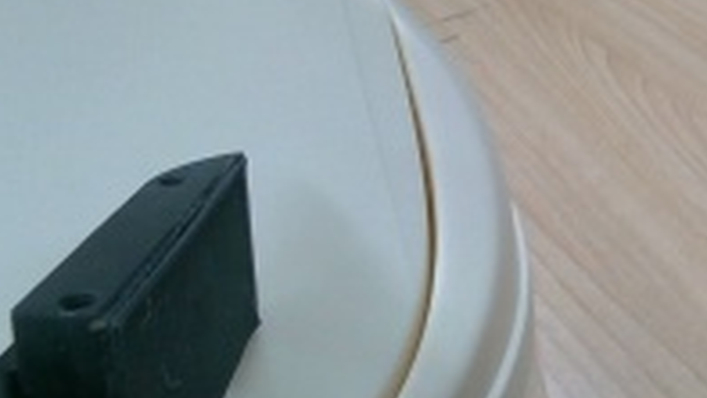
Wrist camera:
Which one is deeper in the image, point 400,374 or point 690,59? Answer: Point 690,59
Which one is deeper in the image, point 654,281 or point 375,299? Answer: Point 654,281
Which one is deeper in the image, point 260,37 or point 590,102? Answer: Point 590,102
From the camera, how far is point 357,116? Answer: 12.7cm
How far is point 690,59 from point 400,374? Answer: 33.5cm
